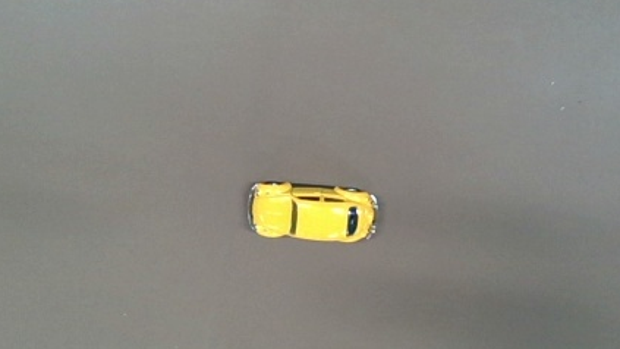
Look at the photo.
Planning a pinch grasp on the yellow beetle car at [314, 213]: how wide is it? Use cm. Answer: 4.7 centimeters
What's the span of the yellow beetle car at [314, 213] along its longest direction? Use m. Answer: 0.109 meters
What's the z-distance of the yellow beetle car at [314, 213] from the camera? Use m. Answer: 0.474 meters
